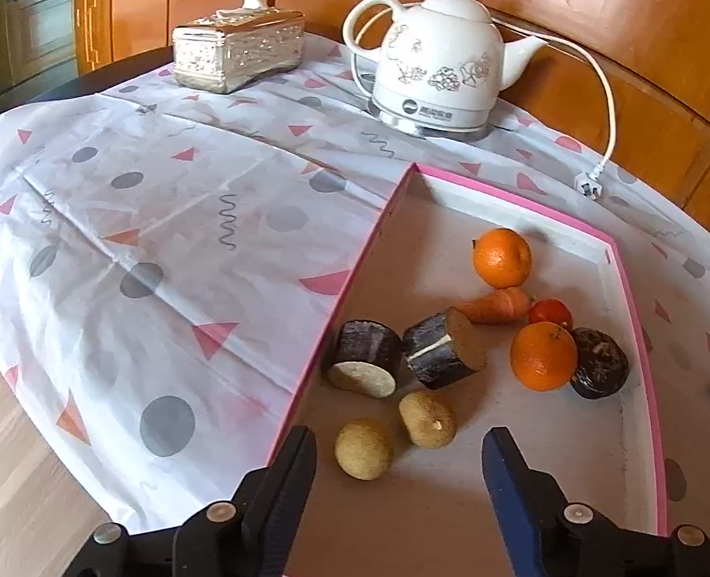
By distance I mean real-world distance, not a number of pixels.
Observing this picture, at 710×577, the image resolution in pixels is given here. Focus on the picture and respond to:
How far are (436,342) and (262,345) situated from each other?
92 mm

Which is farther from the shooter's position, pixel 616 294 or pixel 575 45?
pixel 575 45

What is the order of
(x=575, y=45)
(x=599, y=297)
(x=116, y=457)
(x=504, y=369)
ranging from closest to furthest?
(x=116, y=457) < (x=504, y=369) < (x=599, y=297) < (x=575, y=45)

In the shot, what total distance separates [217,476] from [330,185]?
0.241 m

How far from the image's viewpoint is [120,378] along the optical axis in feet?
0.603

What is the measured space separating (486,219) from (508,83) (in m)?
0.222

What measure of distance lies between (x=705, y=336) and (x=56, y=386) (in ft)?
1.764

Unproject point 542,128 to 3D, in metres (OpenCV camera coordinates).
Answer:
(0.244, -0.222, 0.463)

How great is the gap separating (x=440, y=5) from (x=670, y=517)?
0.505 metres

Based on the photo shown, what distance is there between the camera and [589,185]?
0.384 m

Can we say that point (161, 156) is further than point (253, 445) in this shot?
Yes

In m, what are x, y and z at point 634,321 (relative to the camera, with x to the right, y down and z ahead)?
(0.188, 0.019, 0.222)

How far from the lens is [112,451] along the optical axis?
17.0 centimetres

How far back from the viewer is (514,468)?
0.086 metres

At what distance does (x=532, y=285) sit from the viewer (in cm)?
26.9

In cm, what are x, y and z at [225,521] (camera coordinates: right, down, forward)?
(-2.8, 4.7, 6.9)

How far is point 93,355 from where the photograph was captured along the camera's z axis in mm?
191

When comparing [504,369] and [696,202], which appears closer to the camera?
[504,369]

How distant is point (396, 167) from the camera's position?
0.359m

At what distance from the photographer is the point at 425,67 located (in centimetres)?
37.5

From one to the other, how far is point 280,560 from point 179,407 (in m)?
0.127

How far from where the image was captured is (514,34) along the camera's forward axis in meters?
0.434

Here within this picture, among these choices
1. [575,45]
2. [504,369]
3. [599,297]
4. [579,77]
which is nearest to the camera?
[504,369]
